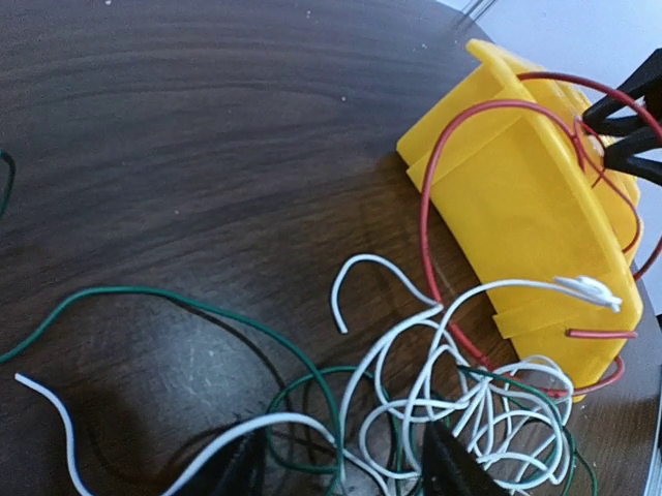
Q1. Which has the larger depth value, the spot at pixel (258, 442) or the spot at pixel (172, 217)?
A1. The spot at pixel (172, 217)

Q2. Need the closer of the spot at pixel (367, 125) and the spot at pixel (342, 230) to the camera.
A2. The spot at pixel (342, 230)

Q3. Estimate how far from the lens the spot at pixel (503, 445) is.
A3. Approximately 0.137 metres

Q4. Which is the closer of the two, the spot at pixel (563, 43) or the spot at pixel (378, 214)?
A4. The spot at pixel (378, 214)

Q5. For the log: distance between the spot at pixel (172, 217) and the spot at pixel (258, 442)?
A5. Approximately 0.079 metres

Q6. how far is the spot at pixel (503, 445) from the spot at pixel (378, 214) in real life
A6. Approximately 0.128 metres

